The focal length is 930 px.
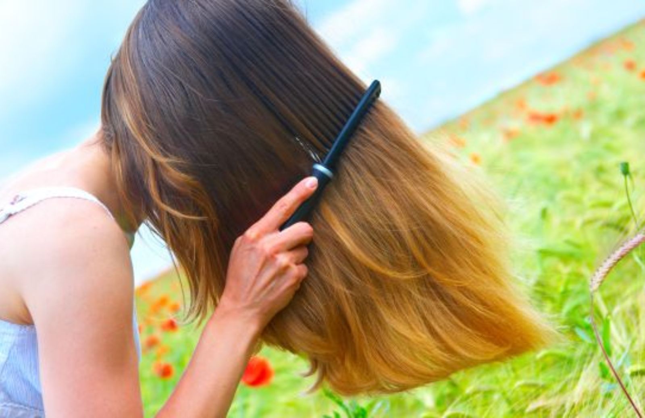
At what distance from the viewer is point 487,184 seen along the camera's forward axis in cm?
171

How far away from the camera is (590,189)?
2617 millimetres

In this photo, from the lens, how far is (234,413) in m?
2.34

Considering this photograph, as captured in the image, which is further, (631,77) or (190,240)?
(631,77)

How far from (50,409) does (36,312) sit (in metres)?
0.14

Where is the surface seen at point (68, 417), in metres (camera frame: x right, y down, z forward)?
(-0.37, 0.30, 1.33)

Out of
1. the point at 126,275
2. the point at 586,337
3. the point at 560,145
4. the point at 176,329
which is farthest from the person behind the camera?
the point at 560,145

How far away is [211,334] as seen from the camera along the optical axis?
1446mm

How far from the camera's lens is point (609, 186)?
2.39 m

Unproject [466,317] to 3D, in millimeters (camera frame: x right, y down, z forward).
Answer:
(249, 187, 1602)

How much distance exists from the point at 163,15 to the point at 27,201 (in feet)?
1.16

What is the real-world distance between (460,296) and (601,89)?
2.83m

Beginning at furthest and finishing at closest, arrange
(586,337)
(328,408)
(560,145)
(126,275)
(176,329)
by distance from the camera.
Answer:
(560,145)
(176,329)
(328,408)
(586,337)
(126,275)

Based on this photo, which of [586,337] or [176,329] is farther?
[176,329]

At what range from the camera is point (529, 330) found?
1.63m

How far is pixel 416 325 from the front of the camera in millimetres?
1551

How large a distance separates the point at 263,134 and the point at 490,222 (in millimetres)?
466

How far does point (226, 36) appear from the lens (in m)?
1.41

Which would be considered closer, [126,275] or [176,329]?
[126,275]

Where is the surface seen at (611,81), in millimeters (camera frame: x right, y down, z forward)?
(1305, -578, 4184)

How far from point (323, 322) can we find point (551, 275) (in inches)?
32.0

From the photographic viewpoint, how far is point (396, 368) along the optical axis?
1.56m

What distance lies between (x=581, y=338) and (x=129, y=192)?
2.98 ft
